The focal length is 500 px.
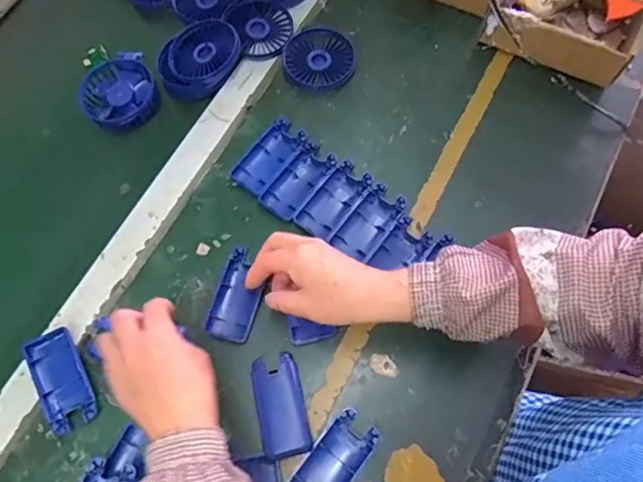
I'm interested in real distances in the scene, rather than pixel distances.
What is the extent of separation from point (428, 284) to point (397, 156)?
22.0cm

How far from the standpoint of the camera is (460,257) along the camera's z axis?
0.40m

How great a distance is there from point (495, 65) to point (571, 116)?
0.11 metres

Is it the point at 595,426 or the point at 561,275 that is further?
the point at 561,275

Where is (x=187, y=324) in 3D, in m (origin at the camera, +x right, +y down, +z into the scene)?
(-0.136, 0.085, 0.506)

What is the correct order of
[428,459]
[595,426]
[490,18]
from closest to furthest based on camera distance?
[595,426] → [428,459] → [490,18]

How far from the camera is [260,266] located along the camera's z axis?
1.475ft

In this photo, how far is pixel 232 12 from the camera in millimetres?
632

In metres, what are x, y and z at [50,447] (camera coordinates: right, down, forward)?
(-0.254, 0.194, 0.468)

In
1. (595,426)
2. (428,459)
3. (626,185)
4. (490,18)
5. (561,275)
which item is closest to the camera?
(595,426)

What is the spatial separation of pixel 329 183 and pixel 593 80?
327mm

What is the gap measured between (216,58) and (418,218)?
0.992ft

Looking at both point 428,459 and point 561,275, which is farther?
point 428,459

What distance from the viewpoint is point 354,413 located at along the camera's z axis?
458 mm

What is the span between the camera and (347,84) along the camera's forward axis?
1.947ft

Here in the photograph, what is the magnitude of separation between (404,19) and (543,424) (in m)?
0.49

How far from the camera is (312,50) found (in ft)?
1.98

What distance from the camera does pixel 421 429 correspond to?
46.4cm

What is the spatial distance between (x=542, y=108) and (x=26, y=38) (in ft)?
2.23

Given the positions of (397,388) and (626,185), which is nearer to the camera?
(397,388)

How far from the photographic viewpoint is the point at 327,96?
592mm

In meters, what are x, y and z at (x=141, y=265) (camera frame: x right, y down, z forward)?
(-0.192, 0.026, 0.530)

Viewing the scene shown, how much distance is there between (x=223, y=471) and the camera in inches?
13.97
